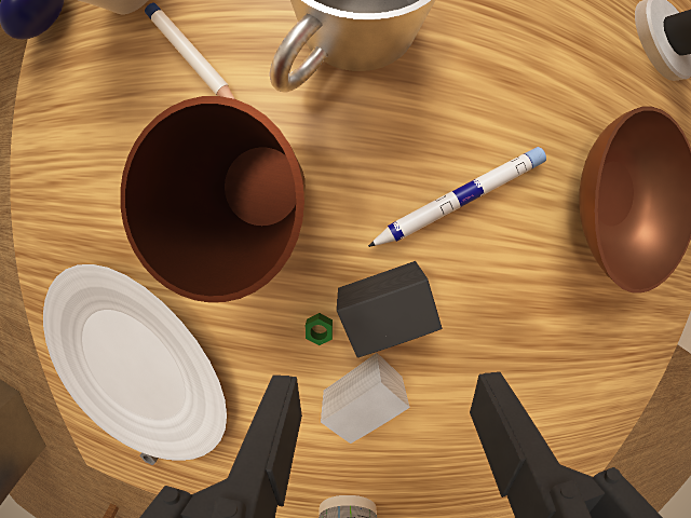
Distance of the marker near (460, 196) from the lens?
19.9 cm
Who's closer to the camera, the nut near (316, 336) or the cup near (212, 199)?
The cup
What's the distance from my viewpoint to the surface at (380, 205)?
21.3 cm
